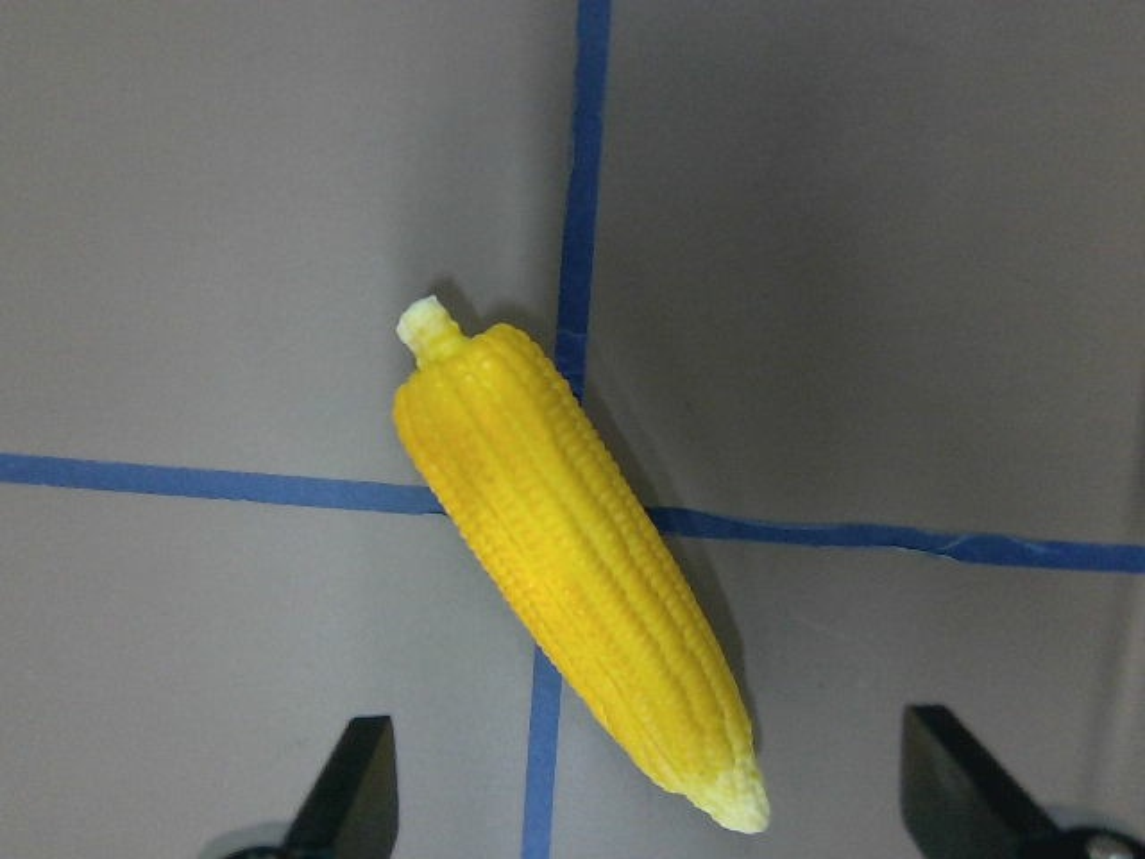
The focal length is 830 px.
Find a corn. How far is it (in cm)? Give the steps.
Pixel: (498, 437)
Edge pixels: (518, 613), (650, 525)
Size in pixels = √((650 − 518)² + (613 − 525)²) = 159 px
Actual size ≈ 4.7 cm
Depth = focal length × actual size ÷ size in pixels = 830 × 4.7 ÷ 159 = 24.5 cm
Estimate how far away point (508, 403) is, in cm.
22.5
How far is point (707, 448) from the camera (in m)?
0.28
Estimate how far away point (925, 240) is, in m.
0.26
